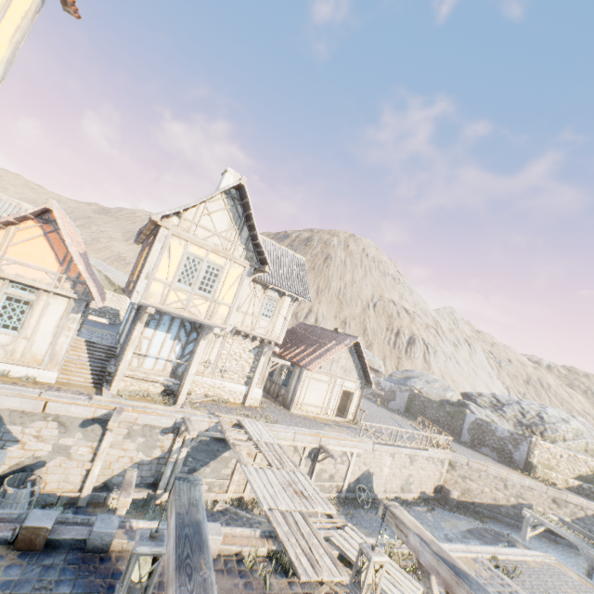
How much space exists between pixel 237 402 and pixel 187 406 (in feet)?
14.6

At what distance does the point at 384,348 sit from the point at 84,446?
60.9 meters

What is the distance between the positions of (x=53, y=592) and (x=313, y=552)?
4.74m

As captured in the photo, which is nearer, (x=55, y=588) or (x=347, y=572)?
(x=55, y=588)

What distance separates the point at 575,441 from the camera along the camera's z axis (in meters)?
31.2

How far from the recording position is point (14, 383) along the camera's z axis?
1031cm

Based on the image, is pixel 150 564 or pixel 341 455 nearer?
pixel 150 564

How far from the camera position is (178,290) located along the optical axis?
11859mm

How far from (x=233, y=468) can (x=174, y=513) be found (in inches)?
502

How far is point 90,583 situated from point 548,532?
30667 millimetres

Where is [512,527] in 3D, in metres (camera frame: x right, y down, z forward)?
(15.69, 16.77, 21.59)

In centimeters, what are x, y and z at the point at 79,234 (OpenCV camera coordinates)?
(-1256, -362, 1714)

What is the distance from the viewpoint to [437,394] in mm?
36812

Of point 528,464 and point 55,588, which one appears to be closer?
point 55,588

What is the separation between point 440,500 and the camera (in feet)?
71.6

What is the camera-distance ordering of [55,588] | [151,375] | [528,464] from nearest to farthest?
[55,588] → [151,375] → [528,464]

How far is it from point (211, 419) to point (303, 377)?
25.8 ft

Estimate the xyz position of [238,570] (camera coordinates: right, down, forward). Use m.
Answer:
(-1.16, 5.37, 5.84)

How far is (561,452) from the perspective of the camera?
84.5 ft

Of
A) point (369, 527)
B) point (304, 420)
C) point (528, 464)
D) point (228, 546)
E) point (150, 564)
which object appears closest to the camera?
point (150, 564)

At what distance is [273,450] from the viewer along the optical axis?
11430 millimetres

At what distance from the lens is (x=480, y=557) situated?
30.8 ft

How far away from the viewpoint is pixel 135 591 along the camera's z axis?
8.84 ft
